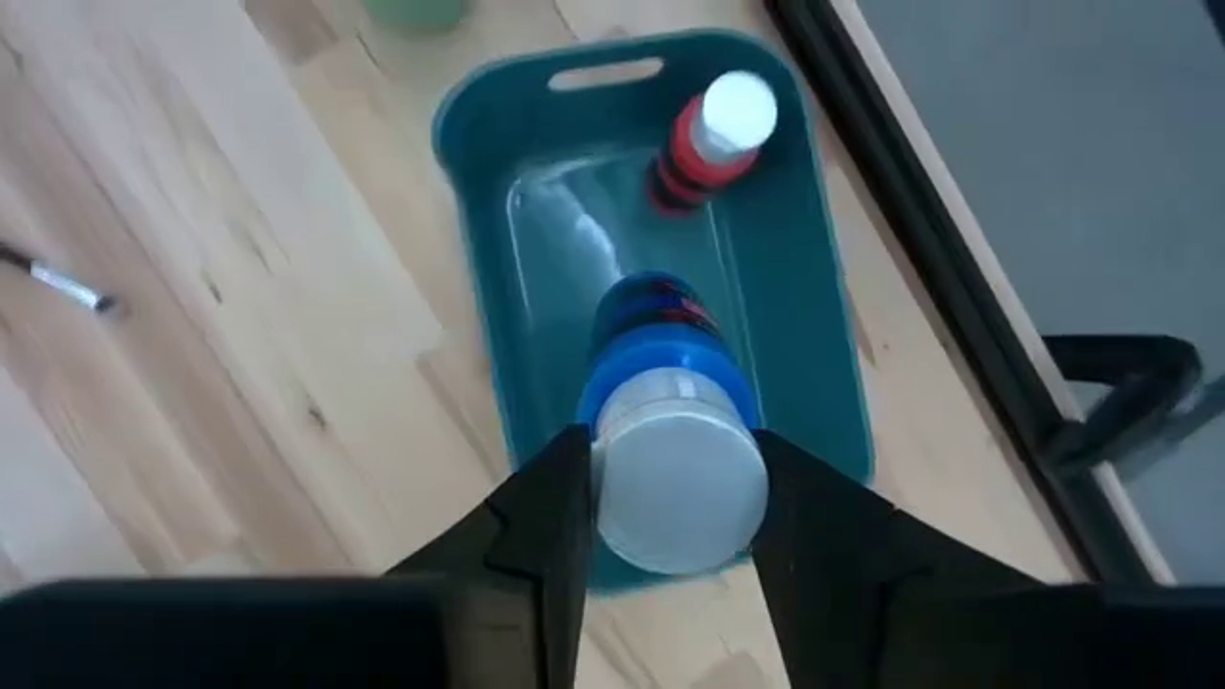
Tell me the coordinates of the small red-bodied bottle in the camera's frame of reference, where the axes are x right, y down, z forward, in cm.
(3.9, -7.8, 21.7)
